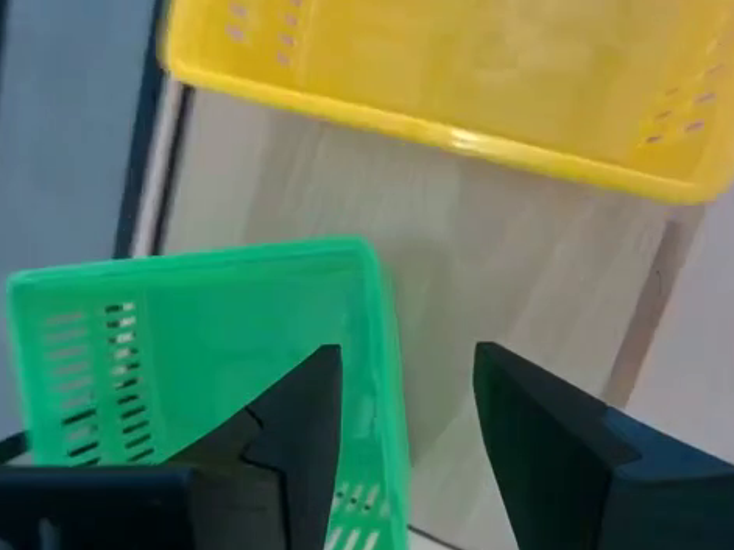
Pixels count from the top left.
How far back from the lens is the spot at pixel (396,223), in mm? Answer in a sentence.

In this image, the depth of the spot at pixel (396,223) is roughly 203 millimeters.

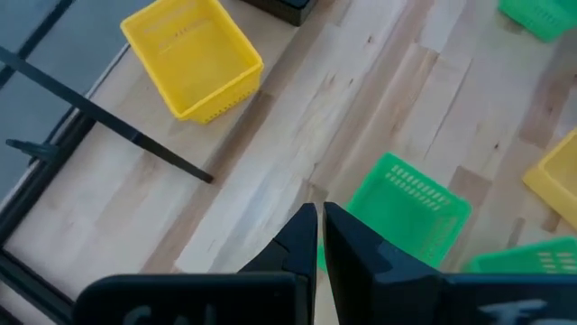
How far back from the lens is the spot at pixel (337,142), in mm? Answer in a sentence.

In this image, the depth of the spot at pixel (337,142) is roughly 408 millimeters.

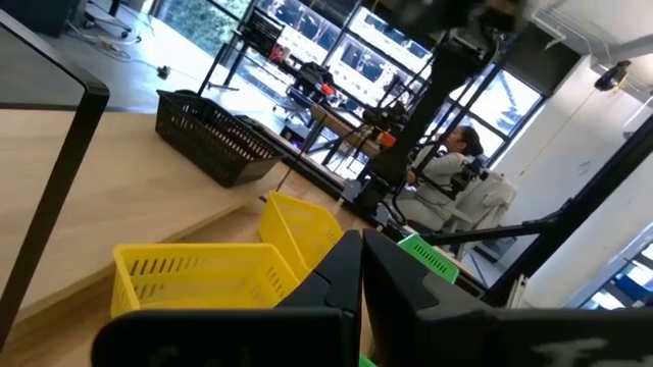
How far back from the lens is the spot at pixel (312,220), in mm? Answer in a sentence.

In this image, the depth of the spot at pixel (312,220) is roughly 505 millimeters.

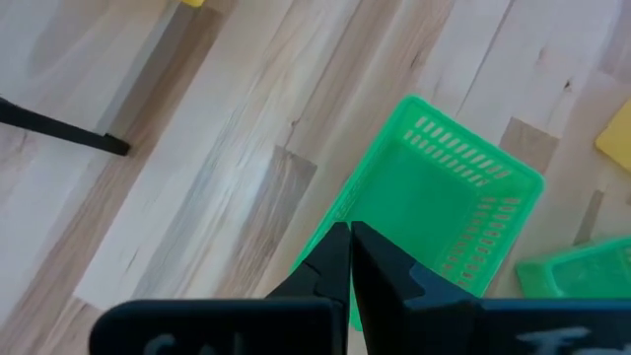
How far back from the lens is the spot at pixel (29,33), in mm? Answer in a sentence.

In this image, the depth of the spot at pixel (29,33) is roughly 234 millimeters.

